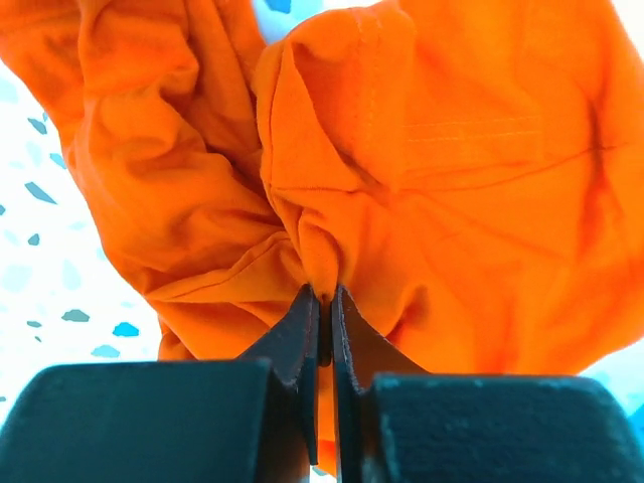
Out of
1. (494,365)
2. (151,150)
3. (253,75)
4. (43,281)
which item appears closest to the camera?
(151,150)

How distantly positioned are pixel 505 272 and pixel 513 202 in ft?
0.118

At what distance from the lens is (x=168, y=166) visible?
0.154 metres

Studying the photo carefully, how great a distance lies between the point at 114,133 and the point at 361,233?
10.2 centimetres

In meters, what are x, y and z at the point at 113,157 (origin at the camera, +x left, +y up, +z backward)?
(0.080, 0.033, -0.145)

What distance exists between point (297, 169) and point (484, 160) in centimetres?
8.8

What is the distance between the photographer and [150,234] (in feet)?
0.511

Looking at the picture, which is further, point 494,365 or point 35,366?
point 35,366

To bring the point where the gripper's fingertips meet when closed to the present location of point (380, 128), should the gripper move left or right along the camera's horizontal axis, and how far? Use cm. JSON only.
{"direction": "right", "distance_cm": 2.2}

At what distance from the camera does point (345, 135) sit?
0.158m

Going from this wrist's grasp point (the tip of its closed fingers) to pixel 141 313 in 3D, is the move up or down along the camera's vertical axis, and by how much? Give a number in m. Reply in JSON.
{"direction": "down", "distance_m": 0.023}

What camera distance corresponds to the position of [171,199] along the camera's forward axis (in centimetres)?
15.1

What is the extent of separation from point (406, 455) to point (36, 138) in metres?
0.239

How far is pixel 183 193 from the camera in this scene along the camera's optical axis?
153 mm

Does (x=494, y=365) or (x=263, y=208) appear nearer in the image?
(x=263, y=208)

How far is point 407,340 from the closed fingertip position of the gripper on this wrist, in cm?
6.4

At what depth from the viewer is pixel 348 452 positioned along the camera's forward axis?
63 millimetres

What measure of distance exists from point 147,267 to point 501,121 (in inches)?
6.51

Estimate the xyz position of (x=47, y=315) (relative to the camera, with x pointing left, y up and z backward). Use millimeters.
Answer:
(180, -43, -249)

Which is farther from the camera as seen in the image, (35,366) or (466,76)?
(35,366)

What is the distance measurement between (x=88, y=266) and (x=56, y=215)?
1.29 inches

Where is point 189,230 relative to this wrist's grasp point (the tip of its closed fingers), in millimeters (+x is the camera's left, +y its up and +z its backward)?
(56, 25, -12)

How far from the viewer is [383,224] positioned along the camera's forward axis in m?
0.178

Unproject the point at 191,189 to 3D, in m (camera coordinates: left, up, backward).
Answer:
(0.054, 0.023, -0.154)

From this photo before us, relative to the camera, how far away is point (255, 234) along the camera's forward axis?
167 mm

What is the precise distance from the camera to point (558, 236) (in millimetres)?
195

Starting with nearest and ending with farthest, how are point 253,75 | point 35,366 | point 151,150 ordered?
point 151,150 < point 253,75 < point 35,366
